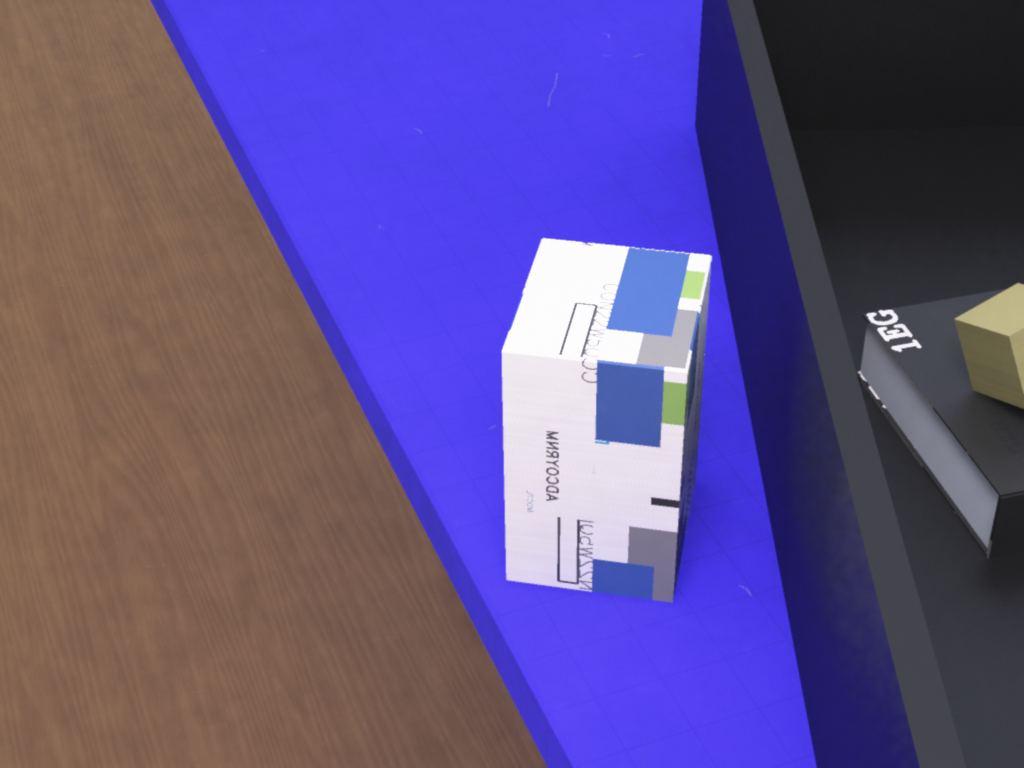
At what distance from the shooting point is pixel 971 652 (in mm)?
626

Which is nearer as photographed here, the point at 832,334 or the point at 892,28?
the point at 832,334

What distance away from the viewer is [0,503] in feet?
6.528

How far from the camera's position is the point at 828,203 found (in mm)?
877

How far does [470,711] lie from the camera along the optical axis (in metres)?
1.726

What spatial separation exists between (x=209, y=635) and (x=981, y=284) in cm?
118.3

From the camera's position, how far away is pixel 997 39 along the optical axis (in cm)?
90.6

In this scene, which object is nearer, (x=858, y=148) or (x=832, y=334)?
(x=832, y=334)

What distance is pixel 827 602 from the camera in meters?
0.563

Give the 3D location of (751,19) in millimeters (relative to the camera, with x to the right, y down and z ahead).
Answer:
(110, -168, 784)

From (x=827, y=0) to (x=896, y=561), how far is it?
18.60 inches

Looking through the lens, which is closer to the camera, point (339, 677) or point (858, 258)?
point (858, 258)

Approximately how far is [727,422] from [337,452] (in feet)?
4.437

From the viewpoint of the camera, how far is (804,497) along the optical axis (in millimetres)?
605

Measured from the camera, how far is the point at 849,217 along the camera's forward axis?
0.866 m

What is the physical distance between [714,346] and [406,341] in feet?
0.468

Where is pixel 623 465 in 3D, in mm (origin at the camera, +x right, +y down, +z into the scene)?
(40, 30, 616)
